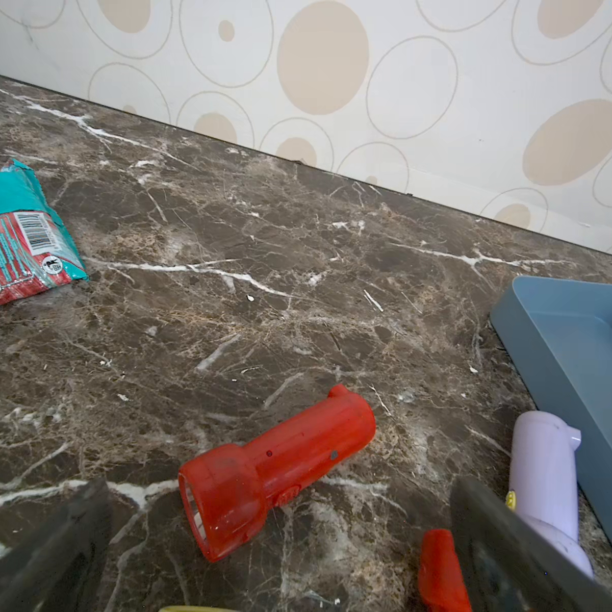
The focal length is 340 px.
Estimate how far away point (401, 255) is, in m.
0.378
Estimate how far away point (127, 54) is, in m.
0.404
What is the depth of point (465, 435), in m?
0.266
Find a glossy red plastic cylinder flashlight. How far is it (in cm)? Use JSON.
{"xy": [235, 481], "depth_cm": 16.9}
